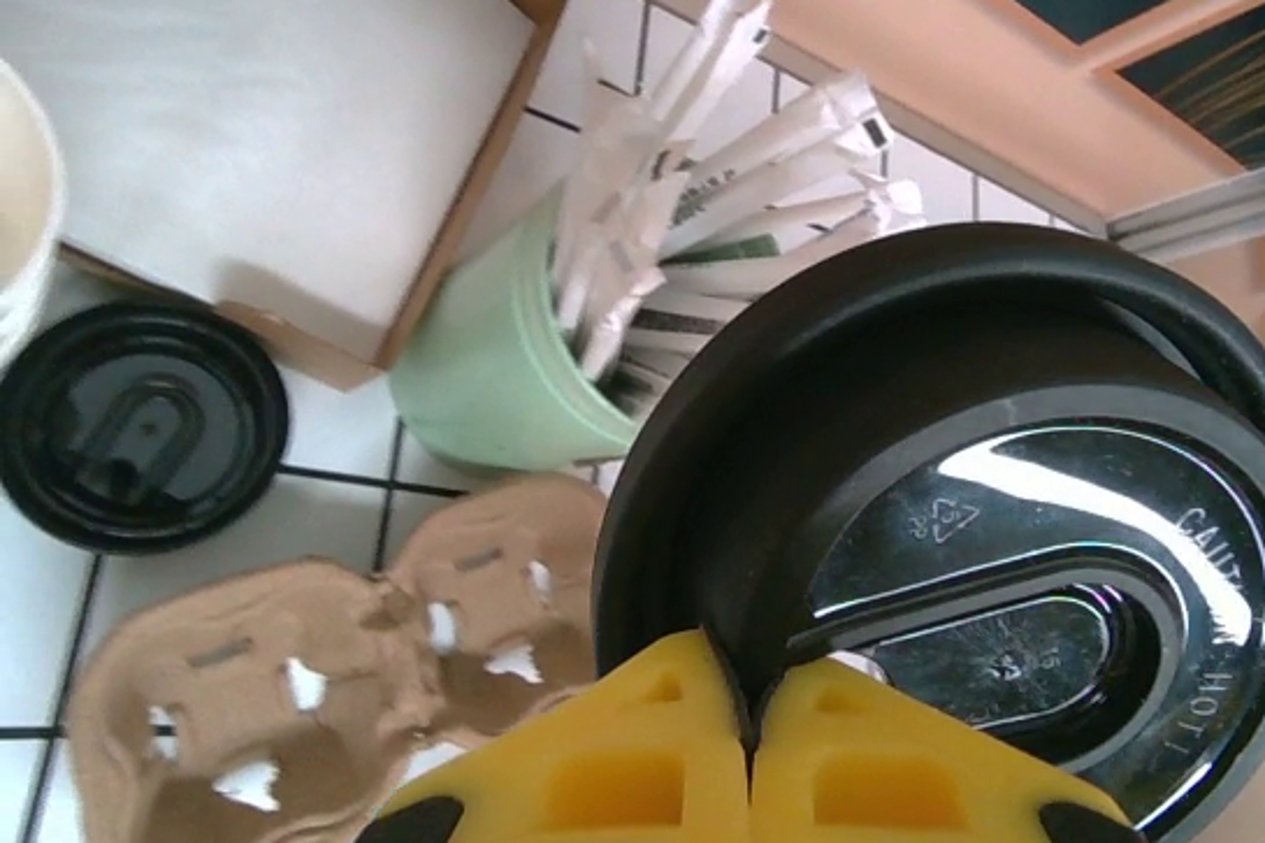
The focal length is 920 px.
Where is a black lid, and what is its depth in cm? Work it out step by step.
Pixel: (142, 407)
Edges: (143, 303), (143, 551)
Apparent size = 551 − 303 = 248 px
Physical size ≈ 8.7 cm
Distance from the camera = focal length × physical size ÷ apparent size = 920 × 8.7 ÷ 248 = 32.3 cm
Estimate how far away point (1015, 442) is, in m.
0.09
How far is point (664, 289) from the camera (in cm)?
34.3
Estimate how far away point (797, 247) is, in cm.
31.3
